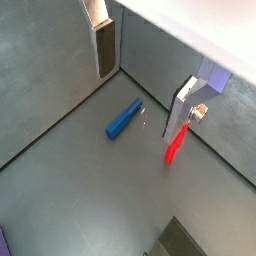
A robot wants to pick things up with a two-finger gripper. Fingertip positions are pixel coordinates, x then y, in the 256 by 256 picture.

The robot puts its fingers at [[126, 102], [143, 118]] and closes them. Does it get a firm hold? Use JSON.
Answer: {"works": true}

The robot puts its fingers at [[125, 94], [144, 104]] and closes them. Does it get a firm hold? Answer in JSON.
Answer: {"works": false, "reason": "off_balance"}

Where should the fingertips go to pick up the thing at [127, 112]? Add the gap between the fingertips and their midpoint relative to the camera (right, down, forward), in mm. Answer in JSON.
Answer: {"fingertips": [[117, 108], [136, 131]], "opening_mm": 65, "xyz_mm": [4, -16, 354]}

